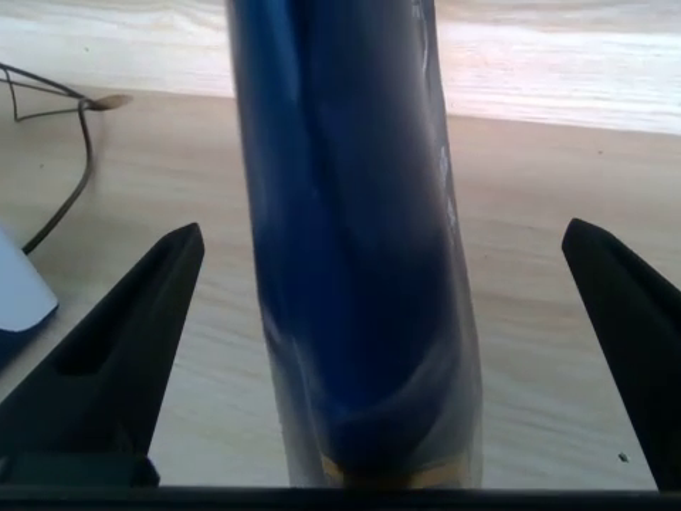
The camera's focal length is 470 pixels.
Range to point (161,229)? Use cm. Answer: About 31.7 centimetres
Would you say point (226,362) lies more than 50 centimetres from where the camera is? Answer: No
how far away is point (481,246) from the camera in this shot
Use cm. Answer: About 26.6 centimetres
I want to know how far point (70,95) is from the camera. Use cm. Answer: About 54.6 centimetres
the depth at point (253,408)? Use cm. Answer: About 20.1 centimetres
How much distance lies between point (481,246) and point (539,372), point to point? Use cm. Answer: About 8.6 centimetres
